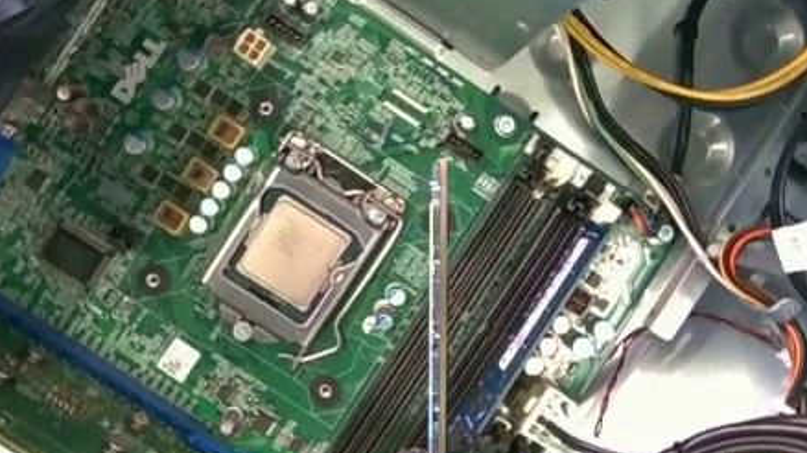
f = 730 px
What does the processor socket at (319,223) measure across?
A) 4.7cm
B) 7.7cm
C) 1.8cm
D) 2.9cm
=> A
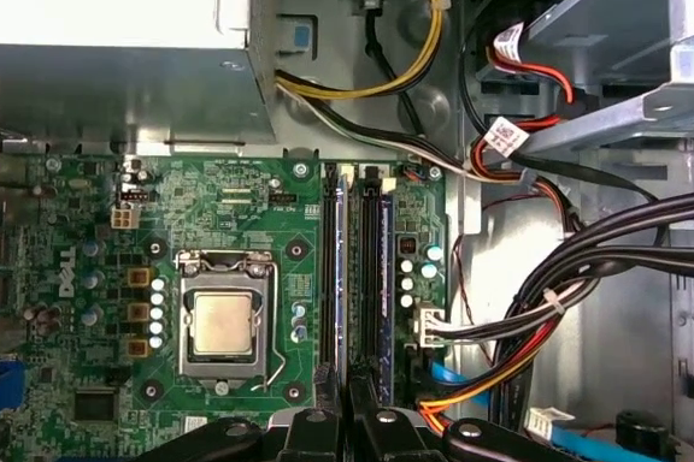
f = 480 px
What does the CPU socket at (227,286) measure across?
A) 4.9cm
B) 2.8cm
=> A
